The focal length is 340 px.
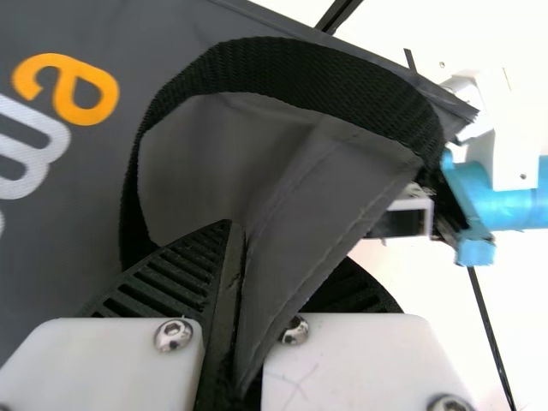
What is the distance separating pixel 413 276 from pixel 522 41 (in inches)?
20.91

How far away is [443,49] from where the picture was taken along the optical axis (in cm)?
60.8

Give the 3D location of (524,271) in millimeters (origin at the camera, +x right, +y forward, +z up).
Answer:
(444, 586, -127)

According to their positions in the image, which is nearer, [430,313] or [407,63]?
[430,313]

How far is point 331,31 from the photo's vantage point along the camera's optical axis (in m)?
0.498

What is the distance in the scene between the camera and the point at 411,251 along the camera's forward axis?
0.474 meters

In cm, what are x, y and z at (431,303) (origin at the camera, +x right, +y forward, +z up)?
(22.3, 46.8, -14.6)

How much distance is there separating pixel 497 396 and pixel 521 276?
21.0 centimetres

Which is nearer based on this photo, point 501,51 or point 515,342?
point 515,342

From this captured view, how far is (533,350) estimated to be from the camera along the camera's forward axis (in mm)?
543

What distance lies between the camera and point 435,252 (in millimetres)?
495

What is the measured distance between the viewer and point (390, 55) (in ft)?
1.842

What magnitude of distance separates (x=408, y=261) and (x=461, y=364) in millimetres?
164

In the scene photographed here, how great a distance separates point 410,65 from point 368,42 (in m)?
0.094

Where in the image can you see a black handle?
(300, 81)

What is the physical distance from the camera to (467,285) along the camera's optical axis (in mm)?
510

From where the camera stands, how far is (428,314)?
0.460 m
